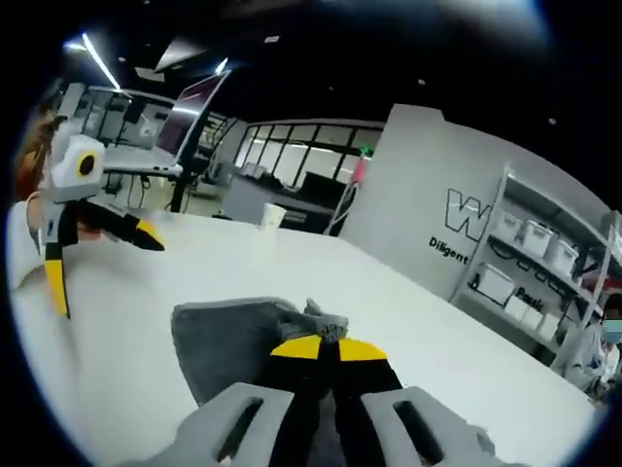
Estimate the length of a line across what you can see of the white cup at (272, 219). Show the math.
Physical span ≈ 7.9 cm
Opposite edges: (271, 230), (275, 205)
Apparent span = sqrt((275 - 271)^2 + (230 - 205)^2) = 25 px
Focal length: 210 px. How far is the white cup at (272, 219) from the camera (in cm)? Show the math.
Distance = focal length * physical span / apparent span = 210 * 7.9 / 25 = 66.4 cm
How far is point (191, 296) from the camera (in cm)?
23.1
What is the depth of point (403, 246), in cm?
242.7
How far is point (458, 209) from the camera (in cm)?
202.4
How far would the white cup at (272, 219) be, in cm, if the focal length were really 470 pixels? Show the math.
Distance = focal length * physical span / apparent span = 470 * 7.9 / 25 = 148.5 cm
